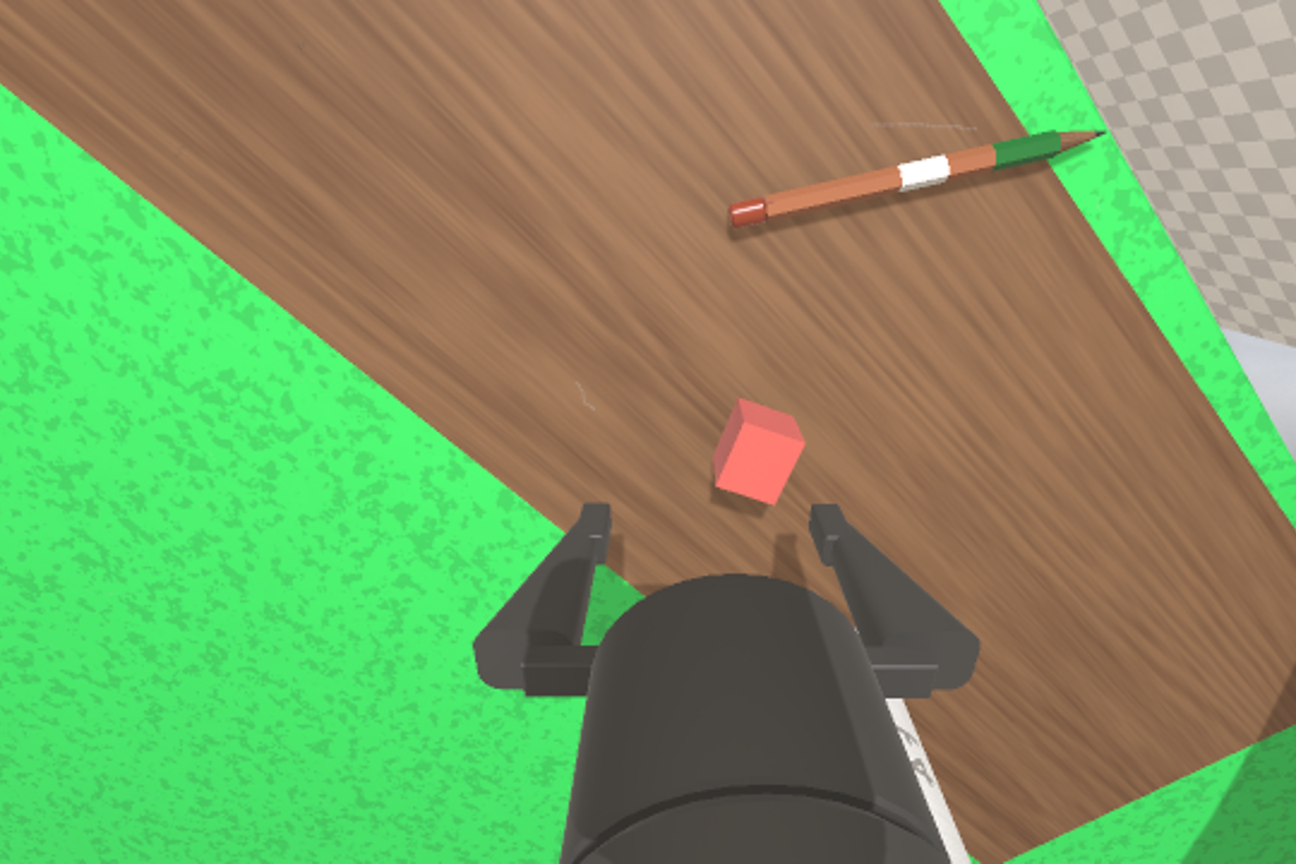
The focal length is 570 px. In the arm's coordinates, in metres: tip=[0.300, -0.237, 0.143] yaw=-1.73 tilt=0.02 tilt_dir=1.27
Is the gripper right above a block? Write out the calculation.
Block: at (757, 452)
Going straight down, the gripper lands at: (705, 448)
Offset right in the picture ≈ 0.017 m
Offset up in the picture ≈ 0.011 m
Picture right, in the arm's axes = (cos(yaw), sin(yaw)) = (cos(-1.73), sin(-1.73)) = (-0.159, -0.987)
Picture up, in the arm's axes = (-sin(yaw), cos(yaw)) = (0.987, -0.159)
Move = offset right × picture right + offset up × picture up = 0.017 × (-0.159, -0.987) + 0.011 × (0.987, -0.159) = (0.008, -0.019) m
Goal = tip + move = (0.300, -0.237) + (0.008, -0.019) = (0.308, -0.256) m
Distance to move = √(0.008² + (-0.019)²) = 0.021 m
Lined up (within 0.02 m)? 0.021 ≥ 0.02, so no
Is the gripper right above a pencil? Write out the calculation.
Pencil: at (906, 176)
Going straight down, the gripper lands at: (705, 448)
Offset right in the picture ≈ 0.060 m
Offset up in the picture ≈ 0.099 m
Picture right, in the arm's axes = (cos(yaw), sin(yaw)) = (cos(-1.73), sin(-1.73)) = (-0.159, -0.987)
Picture up, in the arm's axes = (-sin(yaw), cos(yaw)) = (0.987, -0.159)
Move = offset right × picture right + offset up × picture up = 0.060 × (-0.159, -0.987) + 0.099 × (0.987, -0.159) = (0.088, -0.075) m
Goal = tip + move = (0.300, -0.237) + (0.088, -0.075) = (0.388, -0.312) m
Distance to move = √(0.088² + (-0.075)²) = 0.116 m
Lined up (within 0.02 m)? 0.116 ≥ 0.02, so no
